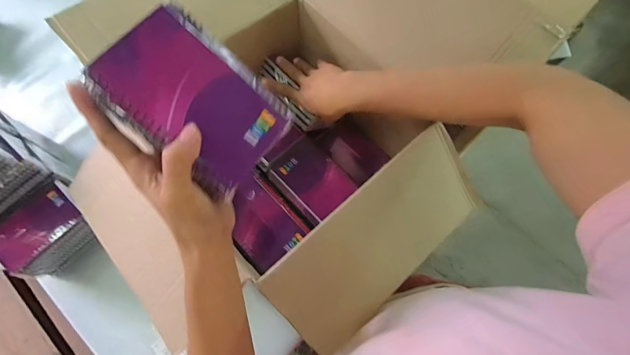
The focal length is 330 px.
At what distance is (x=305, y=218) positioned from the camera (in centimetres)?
49.2

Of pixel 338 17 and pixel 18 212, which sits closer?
pixel 338 17

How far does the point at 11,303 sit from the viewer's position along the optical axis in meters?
1.283

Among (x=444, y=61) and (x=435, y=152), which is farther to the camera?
(x=435, y=152)

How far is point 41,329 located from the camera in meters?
1.283

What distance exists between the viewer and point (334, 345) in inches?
15.06

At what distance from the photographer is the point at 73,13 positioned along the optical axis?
16.41 inches

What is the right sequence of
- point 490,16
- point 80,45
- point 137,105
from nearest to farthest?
point 137,105 → point 490,16 → point 80,45

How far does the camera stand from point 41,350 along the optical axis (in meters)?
1.256

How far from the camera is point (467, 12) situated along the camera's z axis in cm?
34.8

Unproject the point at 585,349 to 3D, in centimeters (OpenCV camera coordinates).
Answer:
(14.9, 9.5, 18.0)

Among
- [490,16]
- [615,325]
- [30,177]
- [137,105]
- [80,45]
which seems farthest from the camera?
[30,177]

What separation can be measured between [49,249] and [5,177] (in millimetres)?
149

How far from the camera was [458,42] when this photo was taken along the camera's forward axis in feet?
1.187

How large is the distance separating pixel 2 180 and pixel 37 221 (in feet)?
0.331

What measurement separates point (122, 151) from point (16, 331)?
1.571 m

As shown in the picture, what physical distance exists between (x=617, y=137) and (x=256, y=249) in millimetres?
408

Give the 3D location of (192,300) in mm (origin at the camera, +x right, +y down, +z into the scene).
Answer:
(-102, 103, 274)

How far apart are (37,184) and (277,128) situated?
56.6 centimetres

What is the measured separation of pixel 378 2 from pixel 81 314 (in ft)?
2.429

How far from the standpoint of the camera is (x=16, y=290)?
1287mm

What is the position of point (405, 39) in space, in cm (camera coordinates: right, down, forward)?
(11.0, -16.9, 40.1)
